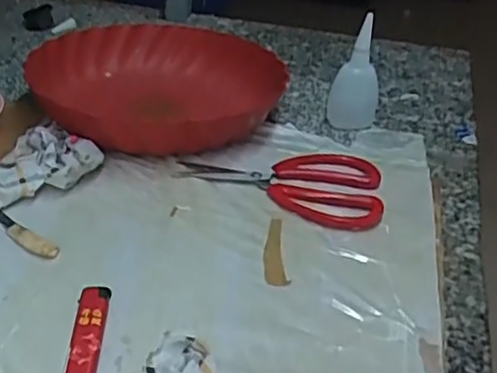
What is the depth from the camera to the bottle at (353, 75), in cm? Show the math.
Edge pixels: (372, 11), (343, 130)
Actual span parallel to the image plane: about 11.2 cm
Span in pixels = sqrt((372 - 343)^2 + (130 - 11)^2) = 122 px
Focal length: about 660 px
Distance from the camera = focal length * actual span / span in pixels = 660 * 11.2 / 122 = 60.6 cm
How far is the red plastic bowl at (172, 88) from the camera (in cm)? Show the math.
Edge pixels: (26, 81), (288, 81)
Actual span parallel to the image plane: about 25.5 cm
Span in pixels = 288 - 26 = 262 px
Distance from the camera = focal length * actual span / span in pixels = 660 * 25.5 / 262 = 64.2 cm
